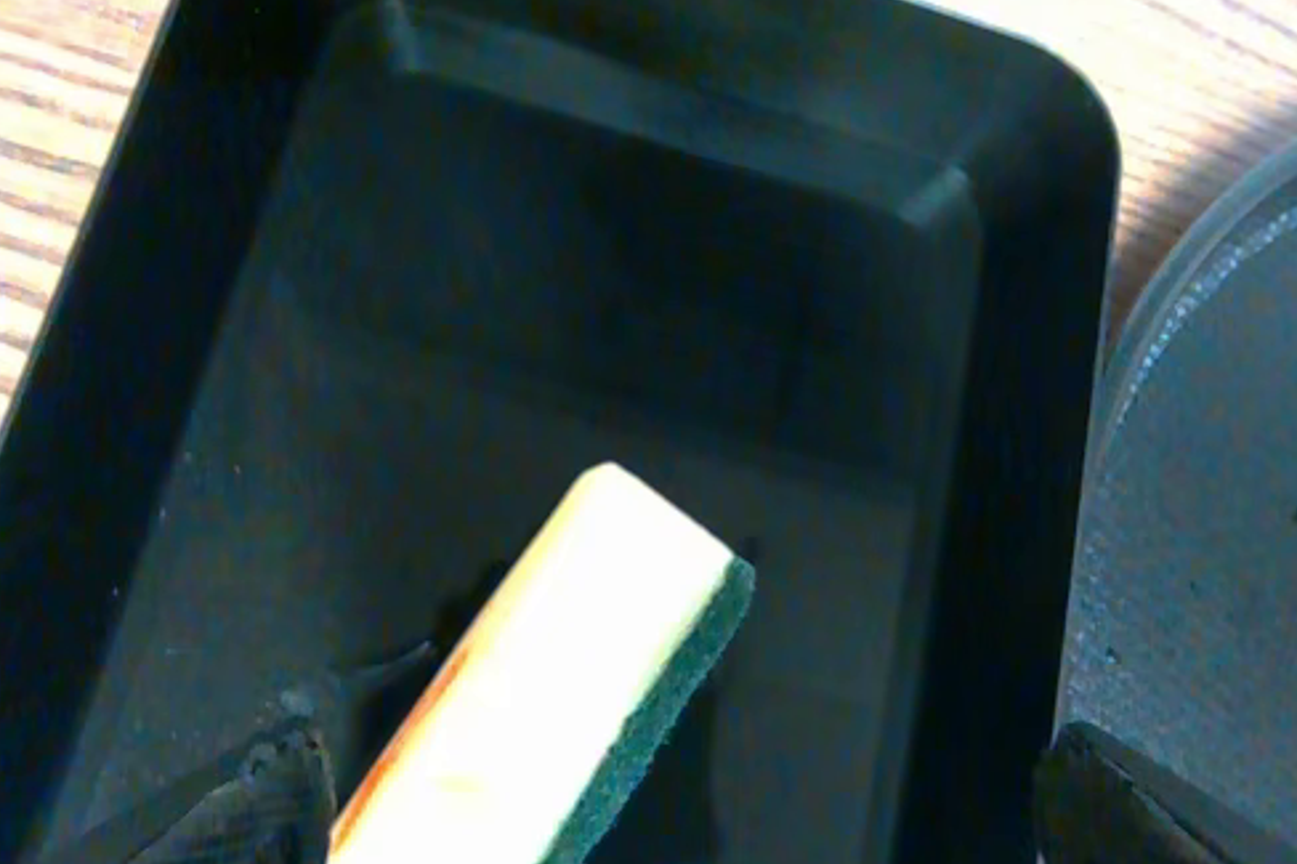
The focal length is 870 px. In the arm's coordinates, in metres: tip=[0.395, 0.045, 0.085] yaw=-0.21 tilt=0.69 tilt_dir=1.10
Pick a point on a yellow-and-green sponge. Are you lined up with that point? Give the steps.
Yellow-and-green sponge: pixel (535, 729)
Where the gripper would land, going straight down: (627, 734)
Gap right in the image ≈ -0.015 m
Gap up in the image ≈ 0.001 m
Image right, in the arm's axes = (cos(yaw), sin(yaw)) = (cos(-0.21), sin(-0.21)) = (0.978, -0.208)
Image up, in the arm's axes = (-sin(yaw), cos(yaw)) = (0.208, 0.978)
Move = gap right * image right + gap up * image up = -0.015 * (0.978, -0.208) + 0.001 * (0.208, 0.978) = (-0.014, 0.004) m
Goal = tip + move = (0.395, 0.045) + (-0.014, 0.004) = (0.381, 0.049) m
Distance to move = sqrt((-0.014)^2 + 0.004^2) = 0.015 m
Lined up (within 0.02 m)? 0.015 < 0.02, so yes
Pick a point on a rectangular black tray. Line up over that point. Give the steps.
Rectangular black tray: pixel (1000, 304)
Where the gripper would land, going straight down: (627, 734)
Gap right in the image ≈ 0.097 m
Gap up in the image ≈ 0.097 m
Image right, in the arm's axes = (cos(yaw), sin(yaw)) = (cos(-0.21), sin(-0.21)) = (0.978, -0.208)
Image up, in the arm's axes = (-sin(yaw), cos(yaw)) = (0.208, 0.978)
Move = gap right * image right + gap up * image up = 0.097 * (0.978, -0.208) + 0.097 * (0.208, 0.978) = (0.115, 0.075) m
Goal = tip + move = (0.395, 0.045) + (0.115, 0.075) = (0.510, 0.120) m
Distance to move = sqrt(0.115^2 + 0.075^2) = 0.137 m
Lined up already (within 0.02 m)? 0.137 >= 0.02, so no
